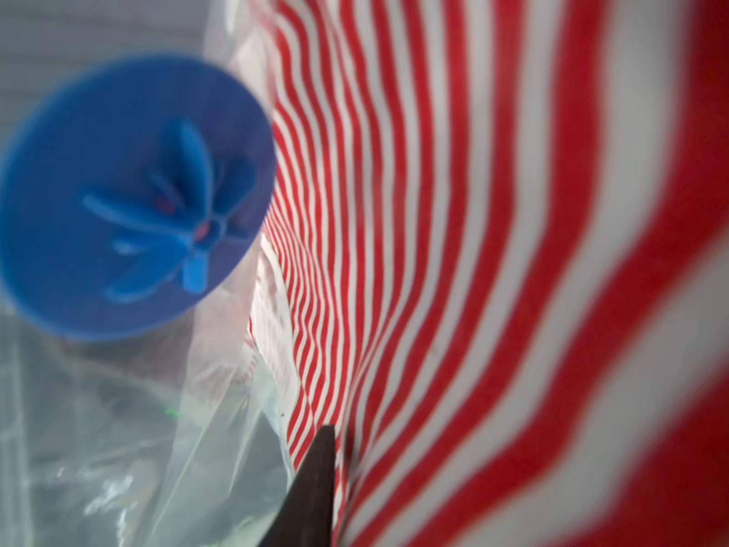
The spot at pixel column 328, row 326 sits 12.1 centimeters from the camera.
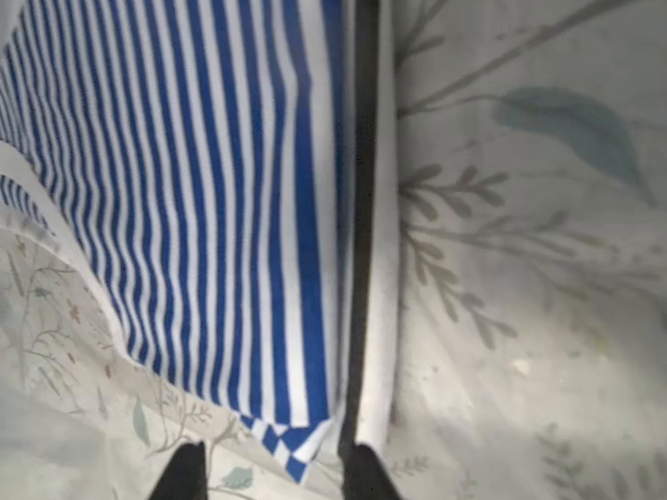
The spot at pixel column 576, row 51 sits 8.6 centimeters from the camera.
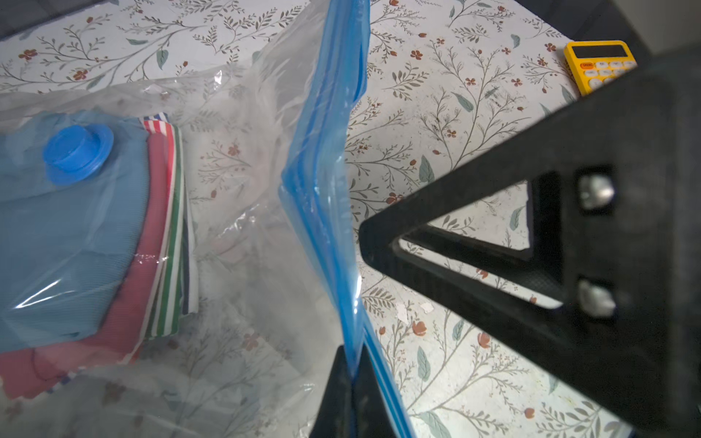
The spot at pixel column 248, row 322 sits 20.9 centimeters from the camera.
